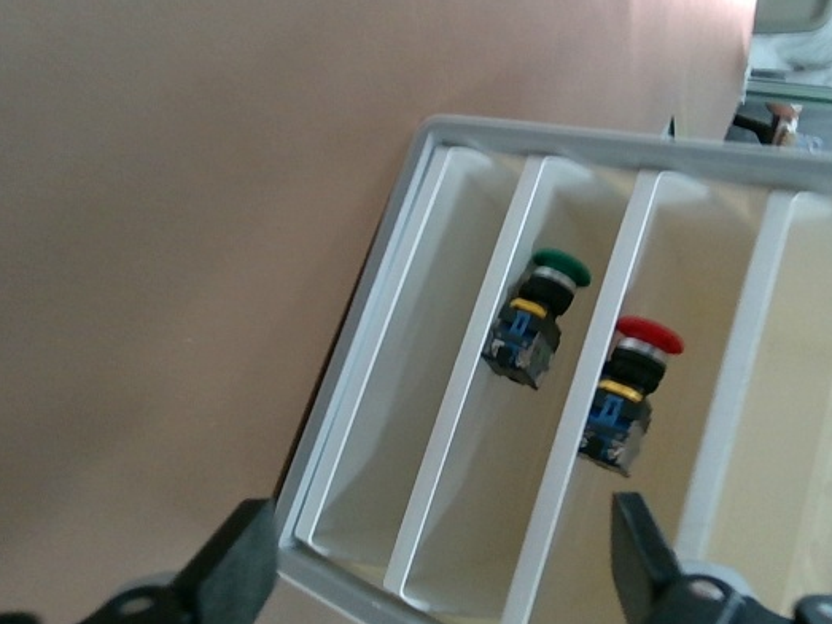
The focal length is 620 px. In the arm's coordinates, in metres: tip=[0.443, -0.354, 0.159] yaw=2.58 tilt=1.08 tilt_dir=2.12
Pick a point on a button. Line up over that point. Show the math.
Button: at (638, 376)
Going straight down, the gripper lands at: (89, 342)
Offset right in the picture ≈ 0.159 m
Offset up in the picture ≈ -0.057 m
Picture right, in the arm's axes = (cos(yaw), sin(yaw)) = (cos(2.58), sin(2.58)) = (-0.846, 0.533)
Picture up, in the arm's axes = (-sin(yaw), cos(yaw)) = (-0.533, -0.846)
Move = offset right × picture right + offset up × picture up = 0.159 × (-0.846, 0.533) + (-0.057) × (-0.533, -0.846) = (-0.104, 0.133) m
Target = tip + move = (0.443, -0.354) + (-0.104, 0.133) = (0.339, -0.221) m
Length of the move = √((-0.104)² + 0.133²) = 0.169 m
Already lined up (within 0.02 m)? 0.169 ≥ 0.02, so no
